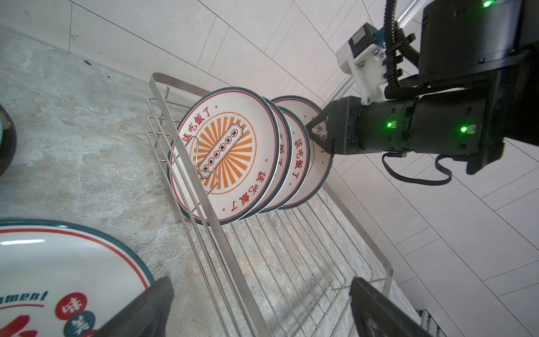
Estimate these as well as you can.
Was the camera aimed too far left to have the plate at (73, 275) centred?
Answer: no
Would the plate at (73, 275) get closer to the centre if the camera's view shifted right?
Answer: no
